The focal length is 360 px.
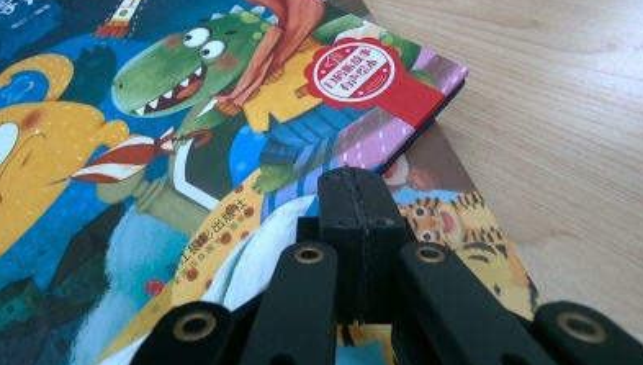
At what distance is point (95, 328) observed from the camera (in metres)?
0.10

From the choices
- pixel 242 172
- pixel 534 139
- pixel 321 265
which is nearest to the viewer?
pixel 321 265

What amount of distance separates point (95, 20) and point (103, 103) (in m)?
0.06

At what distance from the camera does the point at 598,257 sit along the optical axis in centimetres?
11.7

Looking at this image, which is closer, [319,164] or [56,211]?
[319,164]

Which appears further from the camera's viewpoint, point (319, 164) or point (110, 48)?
point (110, 48)

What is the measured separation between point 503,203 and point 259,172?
0.09 m

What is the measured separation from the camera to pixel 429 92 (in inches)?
4.91

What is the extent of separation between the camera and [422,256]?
70 mm

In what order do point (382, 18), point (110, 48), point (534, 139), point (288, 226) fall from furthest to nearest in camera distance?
point (382, 18)
point (110, 48)
point (534, 139)
point (288, 226)

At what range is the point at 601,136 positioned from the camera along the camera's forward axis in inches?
5.43

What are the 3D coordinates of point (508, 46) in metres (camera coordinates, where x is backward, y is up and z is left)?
(-0.167, 0.064, -0.088)

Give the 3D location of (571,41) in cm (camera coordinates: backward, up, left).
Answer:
(-16.3, 6.5, -11.5)

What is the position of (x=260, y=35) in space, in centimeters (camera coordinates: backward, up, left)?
(-15.1, 6.3, 2.6)

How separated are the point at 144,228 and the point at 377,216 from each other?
0.08m

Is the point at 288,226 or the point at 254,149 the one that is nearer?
the point at 288,226

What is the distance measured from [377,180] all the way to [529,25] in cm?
14.1

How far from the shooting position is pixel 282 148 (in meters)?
0.12

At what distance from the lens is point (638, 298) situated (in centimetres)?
11.0

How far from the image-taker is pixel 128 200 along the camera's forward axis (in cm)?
12.0

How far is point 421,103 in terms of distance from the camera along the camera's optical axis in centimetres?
12.3

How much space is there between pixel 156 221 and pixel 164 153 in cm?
2.7

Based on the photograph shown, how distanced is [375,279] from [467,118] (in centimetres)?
10.3
